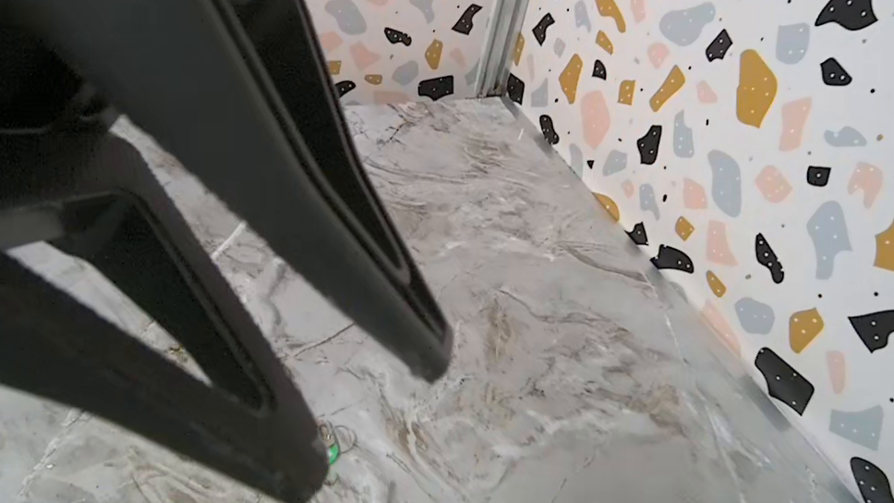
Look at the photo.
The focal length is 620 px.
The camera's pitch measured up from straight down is 51°.
